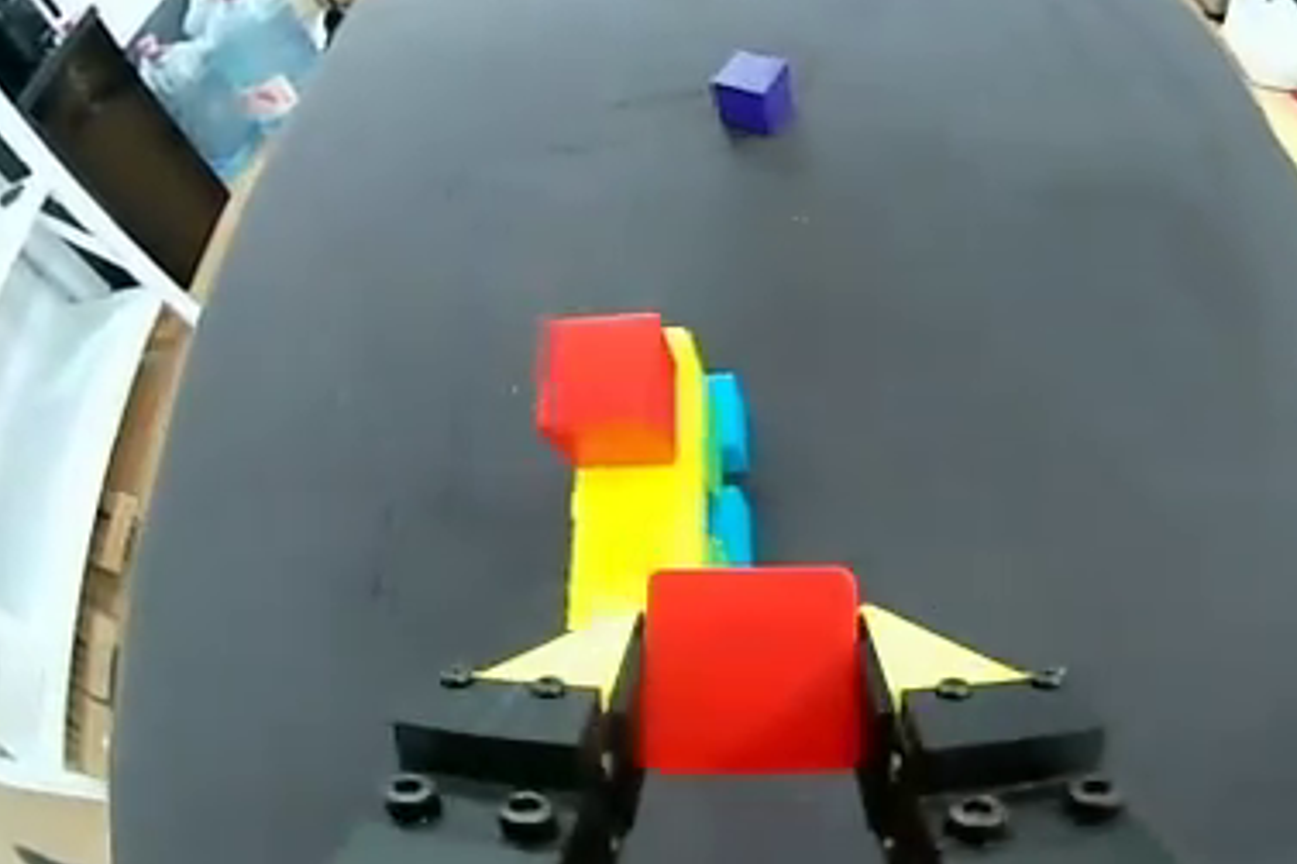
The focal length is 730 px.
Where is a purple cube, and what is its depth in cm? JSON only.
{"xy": [751, 87], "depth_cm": 35.7}
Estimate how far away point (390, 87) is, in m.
0.458
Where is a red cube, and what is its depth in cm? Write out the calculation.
Location: (603, 411)
Edge pixels: (538, 390), (676, 390)
Size in pixels = 676 - 538 = 138 px
Physical size ~ 3.5 cm
Depth = focal length * physical size / size in pixels = 730 * 3.5 / 138 = 18.5 cm
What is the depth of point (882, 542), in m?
0.266
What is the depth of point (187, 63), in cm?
138.2
